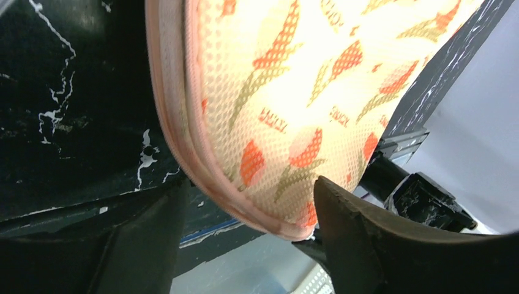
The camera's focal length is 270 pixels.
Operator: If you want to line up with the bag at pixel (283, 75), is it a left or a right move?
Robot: right
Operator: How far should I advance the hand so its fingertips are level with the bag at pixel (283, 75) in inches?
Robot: 0.6 in
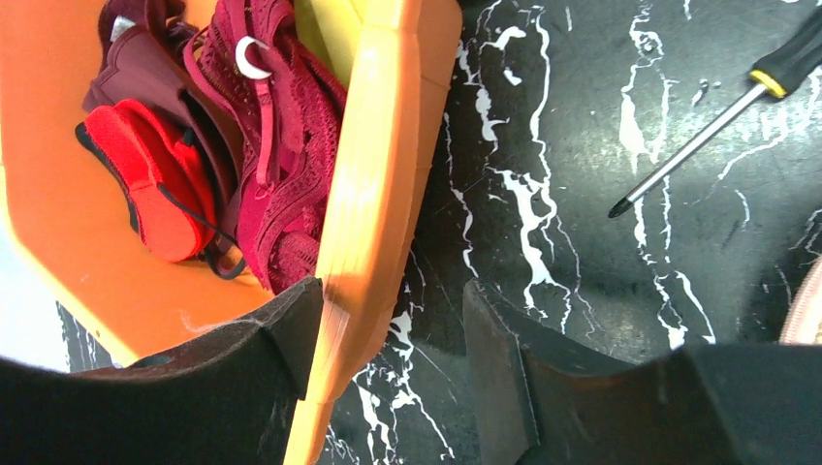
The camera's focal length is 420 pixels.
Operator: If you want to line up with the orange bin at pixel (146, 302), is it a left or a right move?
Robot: left
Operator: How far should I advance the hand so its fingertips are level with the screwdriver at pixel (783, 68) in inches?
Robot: 2.3 in
